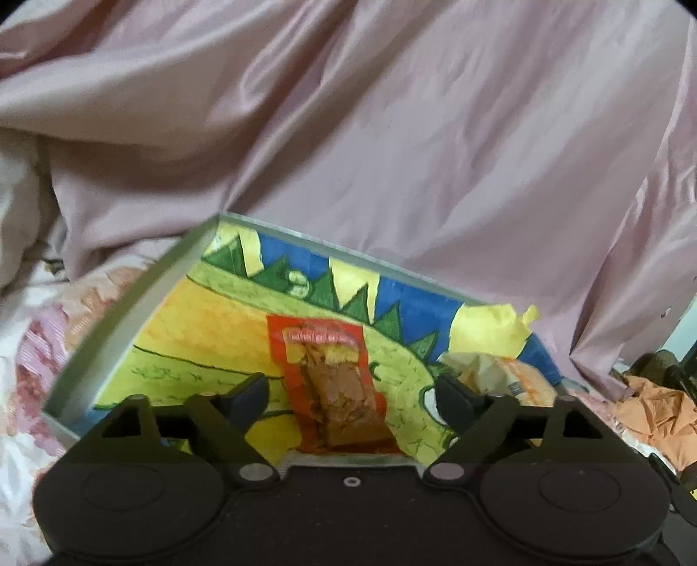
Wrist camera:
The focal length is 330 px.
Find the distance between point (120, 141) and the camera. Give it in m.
0.186
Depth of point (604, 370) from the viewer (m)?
0.512
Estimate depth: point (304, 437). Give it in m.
0.162
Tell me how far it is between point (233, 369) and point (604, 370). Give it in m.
0.686
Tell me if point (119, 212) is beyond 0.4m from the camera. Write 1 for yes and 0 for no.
0
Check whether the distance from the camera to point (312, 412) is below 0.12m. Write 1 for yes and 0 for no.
0
